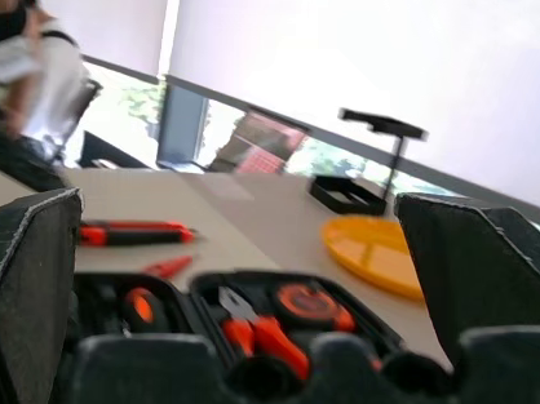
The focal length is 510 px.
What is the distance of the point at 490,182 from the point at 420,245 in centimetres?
86.1

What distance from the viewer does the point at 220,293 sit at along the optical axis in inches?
16.49

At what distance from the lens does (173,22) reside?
1569 millimetres

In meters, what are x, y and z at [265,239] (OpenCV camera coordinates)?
(-0.007, 0.045, 0.624)

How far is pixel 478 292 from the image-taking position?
8.0 centimetres

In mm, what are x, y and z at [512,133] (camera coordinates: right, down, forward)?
(387, -111, 871)

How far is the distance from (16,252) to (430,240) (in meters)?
0.069

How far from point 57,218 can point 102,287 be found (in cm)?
31.0

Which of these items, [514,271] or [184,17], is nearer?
[514,271]

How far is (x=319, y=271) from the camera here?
0.577 m

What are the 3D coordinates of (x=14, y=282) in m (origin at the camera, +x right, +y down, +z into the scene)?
(-0.033, 0.011, 0.063)

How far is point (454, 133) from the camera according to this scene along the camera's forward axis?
0.930 meters

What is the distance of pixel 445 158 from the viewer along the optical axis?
939mm

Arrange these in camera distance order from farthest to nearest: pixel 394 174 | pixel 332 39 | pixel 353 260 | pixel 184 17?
pixel 184 17, pixel 332 39, pixel 394 174, pixel 353 260

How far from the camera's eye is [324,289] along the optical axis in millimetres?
473

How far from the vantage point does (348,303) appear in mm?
458

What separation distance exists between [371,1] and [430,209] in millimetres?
1062

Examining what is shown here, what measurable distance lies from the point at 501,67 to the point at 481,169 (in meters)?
0.170

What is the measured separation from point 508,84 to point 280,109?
521 millimetres

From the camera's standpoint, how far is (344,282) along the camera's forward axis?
1.837ft

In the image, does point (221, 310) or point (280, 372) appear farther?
point (221, 310)

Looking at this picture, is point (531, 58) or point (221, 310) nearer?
point (221, 310)

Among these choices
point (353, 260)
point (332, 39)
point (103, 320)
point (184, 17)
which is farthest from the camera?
point (184, 17)
